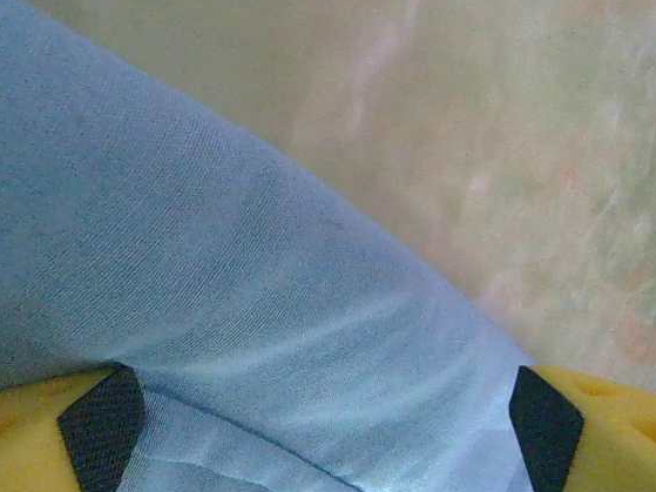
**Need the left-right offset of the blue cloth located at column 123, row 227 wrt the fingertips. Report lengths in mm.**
Left 33 millimetres

